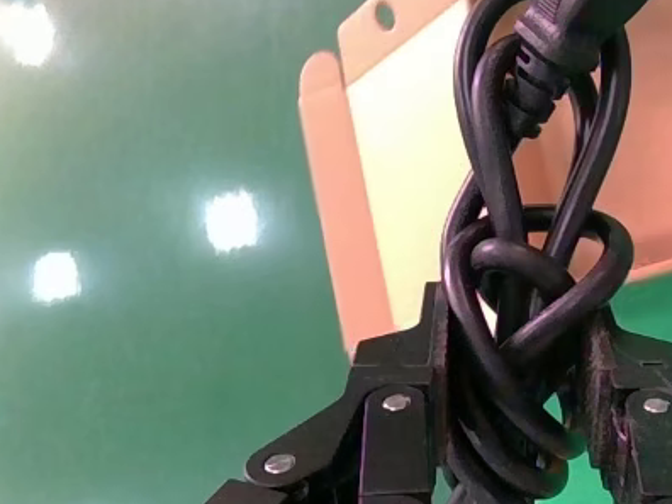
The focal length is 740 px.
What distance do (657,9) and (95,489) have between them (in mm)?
756

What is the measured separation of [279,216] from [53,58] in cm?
37.7

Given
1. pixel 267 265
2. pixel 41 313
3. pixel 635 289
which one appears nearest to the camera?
pixel 635 289

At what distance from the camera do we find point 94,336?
869mm

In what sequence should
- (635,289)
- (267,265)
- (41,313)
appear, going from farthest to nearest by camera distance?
1. (41,313)
2. (267,265)
3. (635,289)

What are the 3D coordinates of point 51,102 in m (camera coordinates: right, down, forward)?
(-0.310, -0.165, 0.910)

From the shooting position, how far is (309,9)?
26.80 inches

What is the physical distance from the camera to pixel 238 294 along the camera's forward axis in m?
0.736

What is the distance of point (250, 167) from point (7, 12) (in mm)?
422

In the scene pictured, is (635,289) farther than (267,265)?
No

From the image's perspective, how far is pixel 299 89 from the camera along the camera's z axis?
0.689 metres

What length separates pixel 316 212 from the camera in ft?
2.224

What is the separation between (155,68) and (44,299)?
0.308m

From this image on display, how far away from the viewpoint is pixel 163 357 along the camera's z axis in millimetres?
801

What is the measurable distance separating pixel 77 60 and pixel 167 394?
0.379 m

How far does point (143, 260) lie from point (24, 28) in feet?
1.071

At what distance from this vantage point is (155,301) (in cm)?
80.9

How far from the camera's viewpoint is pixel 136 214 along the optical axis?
0.825m

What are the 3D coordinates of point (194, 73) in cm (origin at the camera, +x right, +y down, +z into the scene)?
(-13.3, -17.2, 77.1)

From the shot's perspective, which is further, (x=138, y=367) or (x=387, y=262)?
(x=138, y=367)

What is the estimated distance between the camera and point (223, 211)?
2.446 ft

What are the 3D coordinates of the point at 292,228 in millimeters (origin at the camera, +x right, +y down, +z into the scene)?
(-36, -21, 694)
